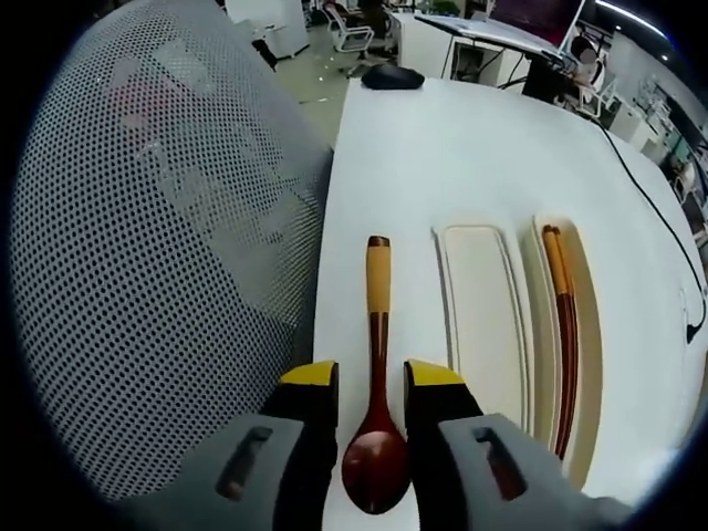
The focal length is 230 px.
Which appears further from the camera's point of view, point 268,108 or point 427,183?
point 427,183

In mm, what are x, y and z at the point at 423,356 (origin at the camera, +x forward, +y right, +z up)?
(132, 35, -60)

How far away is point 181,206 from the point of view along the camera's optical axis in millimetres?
87

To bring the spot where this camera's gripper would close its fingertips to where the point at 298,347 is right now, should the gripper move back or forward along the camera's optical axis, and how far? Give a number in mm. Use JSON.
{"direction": "forward", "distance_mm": 29}

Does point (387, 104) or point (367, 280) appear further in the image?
point (387, 104)

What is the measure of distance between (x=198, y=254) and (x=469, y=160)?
0.242 m

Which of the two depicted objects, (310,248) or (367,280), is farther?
(310,248)

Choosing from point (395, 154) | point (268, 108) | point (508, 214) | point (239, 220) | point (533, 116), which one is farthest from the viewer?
point (533, 116)

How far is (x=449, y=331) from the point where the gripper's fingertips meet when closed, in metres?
0.044

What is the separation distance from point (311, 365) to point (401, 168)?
0.182 m

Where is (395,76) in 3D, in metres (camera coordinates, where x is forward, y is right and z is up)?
(0.283, 0.046, 0.285)

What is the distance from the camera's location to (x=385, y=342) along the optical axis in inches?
5.36

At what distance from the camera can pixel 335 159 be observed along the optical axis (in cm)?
21.9

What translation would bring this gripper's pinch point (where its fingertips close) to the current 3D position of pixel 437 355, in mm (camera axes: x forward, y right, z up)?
(3, 33, -4)

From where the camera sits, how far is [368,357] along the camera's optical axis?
0.440ft

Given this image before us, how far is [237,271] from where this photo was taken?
121 millimetres

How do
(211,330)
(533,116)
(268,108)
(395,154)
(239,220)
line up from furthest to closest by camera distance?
(533,116)
(395,154)
(268,108)
(239,220)
(211,330)

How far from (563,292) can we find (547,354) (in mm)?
50

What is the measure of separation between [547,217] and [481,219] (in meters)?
0.063

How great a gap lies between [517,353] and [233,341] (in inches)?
6.96

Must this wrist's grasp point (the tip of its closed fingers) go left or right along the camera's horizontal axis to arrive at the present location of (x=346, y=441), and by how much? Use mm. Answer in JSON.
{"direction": "left", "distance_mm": 23}

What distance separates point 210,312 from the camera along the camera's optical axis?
99 millimetres

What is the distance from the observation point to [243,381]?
4.29 inches

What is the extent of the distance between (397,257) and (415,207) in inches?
1.90

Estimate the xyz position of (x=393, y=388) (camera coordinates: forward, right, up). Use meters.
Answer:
(0.124, 0.016, -0.078)

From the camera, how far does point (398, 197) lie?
0.190m

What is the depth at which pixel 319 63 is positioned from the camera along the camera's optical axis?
2.582 metres
